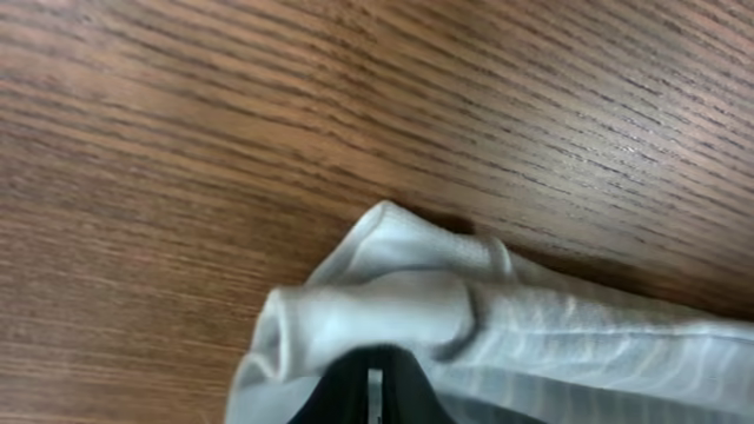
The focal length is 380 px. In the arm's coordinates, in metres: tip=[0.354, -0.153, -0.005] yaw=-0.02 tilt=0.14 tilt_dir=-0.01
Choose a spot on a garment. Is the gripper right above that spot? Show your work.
Garment: at (537, 343)
Going straight down, the gripper lands at: (370, 327)
Error right in the picture ≈ 0.046 m
Error up in the picture ≈ -0.006 m
Picture right, in the arm's axes = (cos(yaw), sin(yaw)) = (cos(-0.02), sin(-0.02)) = (1.000, -0.020)
Picture up, in the arm's axes = (-sin(yaw), cos(yaw)) = (0.020, 1.000)
Move = error right × picture right + error up × picture up = 0.046 × (1.000, -0.020) + (-0.006) × (0.020, 1.000) = (0.046, -0.007) m
Goal = tip + move = (0.354, -0.153) + (0.046, -0.007) = (0.400, -0.160) m
Length of the move = √(0.046² + (-0.007)²) = 0.047 m
Lined up (within 0.02 m)? 0.047 ≥ 0.02, so no
